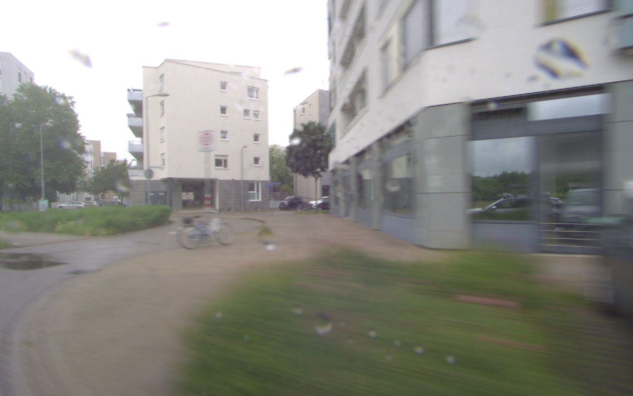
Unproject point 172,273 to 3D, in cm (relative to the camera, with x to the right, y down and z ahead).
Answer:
(-284, 142, 744)

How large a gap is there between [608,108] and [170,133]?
129ft

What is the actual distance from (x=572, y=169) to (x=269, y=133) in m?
42.3

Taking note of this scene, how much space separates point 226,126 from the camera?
4446 cm

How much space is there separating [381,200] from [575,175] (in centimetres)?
700

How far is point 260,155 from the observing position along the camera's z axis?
47.2 metres

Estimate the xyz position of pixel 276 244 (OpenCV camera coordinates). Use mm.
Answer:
(-1184, 1329, 11295)

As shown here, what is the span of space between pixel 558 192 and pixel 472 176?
1697 mm

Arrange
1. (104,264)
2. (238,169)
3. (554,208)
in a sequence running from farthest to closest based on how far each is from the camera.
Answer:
(238,169) > (104,264) > (554,208)

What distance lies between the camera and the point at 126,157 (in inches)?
2396

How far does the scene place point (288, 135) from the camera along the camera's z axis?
118 ft

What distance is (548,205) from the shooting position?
8.06m

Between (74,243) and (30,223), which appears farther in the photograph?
(30,223)

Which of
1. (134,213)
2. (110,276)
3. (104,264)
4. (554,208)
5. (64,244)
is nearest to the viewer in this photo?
(110,276)

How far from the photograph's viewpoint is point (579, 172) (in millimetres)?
8004

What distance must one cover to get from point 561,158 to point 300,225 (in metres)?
12.3

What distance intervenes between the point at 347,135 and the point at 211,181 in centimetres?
3485

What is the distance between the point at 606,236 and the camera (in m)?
4.40

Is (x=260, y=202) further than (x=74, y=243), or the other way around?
(x=260, y=202)

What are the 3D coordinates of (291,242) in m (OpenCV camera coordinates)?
(-0.79, 1.31, 11.73)

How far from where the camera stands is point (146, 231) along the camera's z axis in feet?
55.7

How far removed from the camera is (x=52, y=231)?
1753 centimetres

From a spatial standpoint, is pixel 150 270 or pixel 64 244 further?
pixel 64 244
